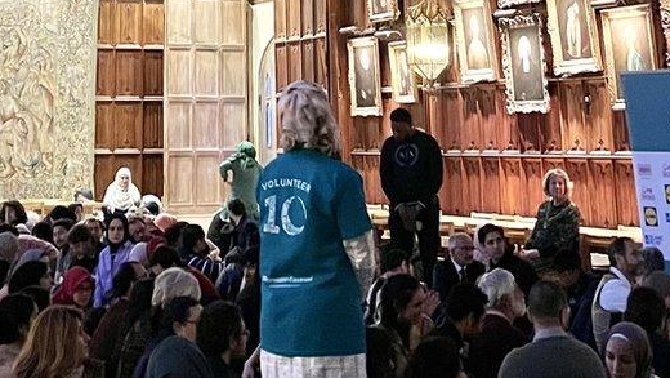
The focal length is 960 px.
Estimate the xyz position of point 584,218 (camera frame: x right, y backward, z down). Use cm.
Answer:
(287, -1129, 34)

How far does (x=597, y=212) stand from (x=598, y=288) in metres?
5.12

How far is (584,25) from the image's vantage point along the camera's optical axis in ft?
36.3

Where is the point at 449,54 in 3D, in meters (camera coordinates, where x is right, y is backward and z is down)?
(1.53, -13.03, -1.81)

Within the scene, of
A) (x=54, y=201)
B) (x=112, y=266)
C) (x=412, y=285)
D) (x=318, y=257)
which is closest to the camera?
(x=318, y=257)

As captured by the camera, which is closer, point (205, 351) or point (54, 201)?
point (205, 351)

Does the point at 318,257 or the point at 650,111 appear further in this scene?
the point at 650,111

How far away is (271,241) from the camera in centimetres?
416

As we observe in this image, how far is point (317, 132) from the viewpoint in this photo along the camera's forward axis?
407 cm

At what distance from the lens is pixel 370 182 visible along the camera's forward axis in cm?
1464

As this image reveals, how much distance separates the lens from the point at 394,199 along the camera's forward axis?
9264 millimetres

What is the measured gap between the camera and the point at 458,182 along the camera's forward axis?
13055 millimetres

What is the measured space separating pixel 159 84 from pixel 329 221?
13.8m

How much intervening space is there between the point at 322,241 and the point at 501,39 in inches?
345

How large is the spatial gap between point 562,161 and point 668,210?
255 cm

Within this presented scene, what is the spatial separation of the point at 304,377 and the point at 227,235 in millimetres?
6846

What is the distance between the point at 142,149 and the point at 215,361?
1306 cm

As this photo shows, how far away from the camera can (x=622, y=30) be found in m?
10.6

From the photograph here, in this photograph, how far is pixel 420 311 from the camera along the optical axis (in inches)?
214

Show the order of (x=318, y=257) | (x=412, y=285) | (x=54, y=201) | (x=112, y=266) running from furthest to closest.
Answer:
(x=54, y=201) → (x=112, y=266) → (x=412, y=285) → (x=318, y=257)

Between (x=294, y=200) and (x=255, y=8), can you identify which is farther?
(x=255, y=8)

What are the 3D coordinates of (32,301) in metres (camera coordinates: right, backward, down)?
(-1.48, -4.64, 0.55)

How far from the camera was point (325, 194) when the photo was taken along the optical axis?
13.0ft
